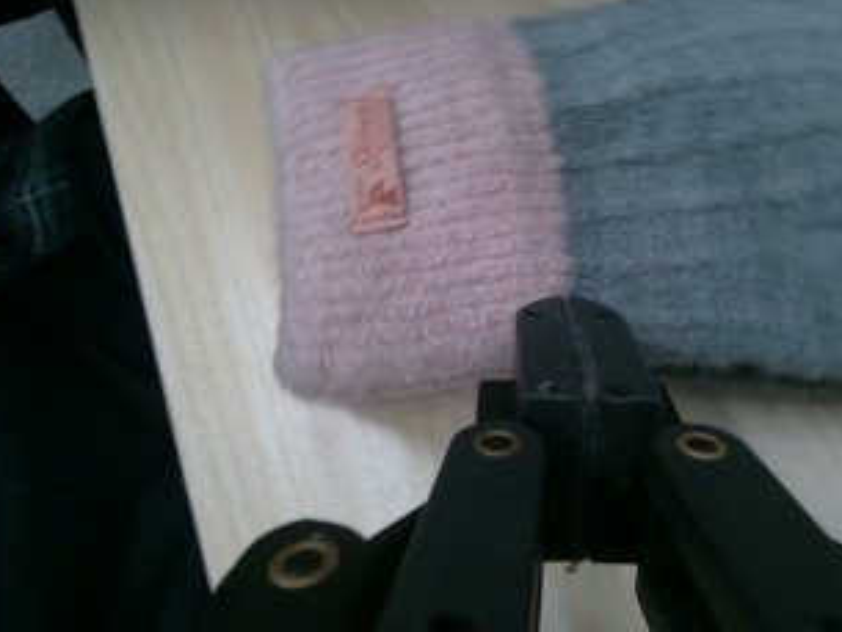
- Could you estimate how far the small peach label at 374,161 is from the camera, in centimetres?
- 12 cm.
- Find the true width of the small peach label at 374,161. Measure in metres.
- 0.01 m.
